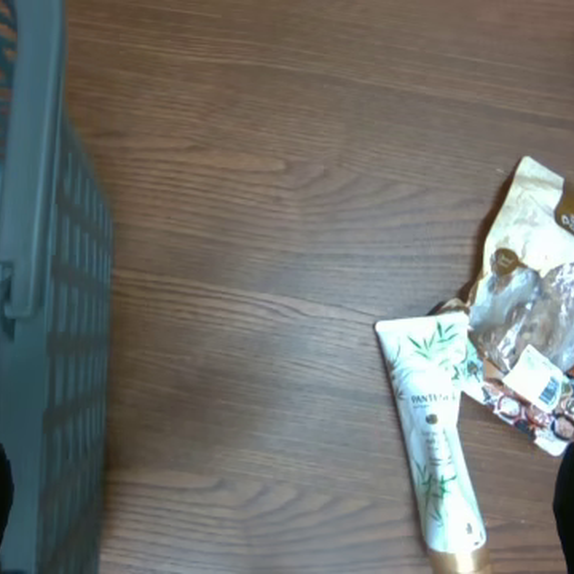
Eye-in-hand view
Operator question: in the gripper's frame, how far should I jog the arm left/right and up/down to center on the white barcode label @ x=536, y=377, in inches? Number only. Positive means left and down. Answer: (-8.7, 7.4)
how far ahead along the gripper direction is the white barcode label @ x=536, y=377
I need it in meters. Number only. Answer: 0.288
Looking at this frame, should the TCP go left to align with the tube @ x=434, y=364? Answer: no
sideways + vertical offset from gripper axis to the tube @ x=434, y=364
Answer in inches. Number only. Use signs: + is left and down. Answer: (-5.2, 6.9)
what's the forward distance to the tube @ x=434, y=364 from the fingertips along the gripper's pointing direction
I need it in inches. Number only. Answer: 11.3
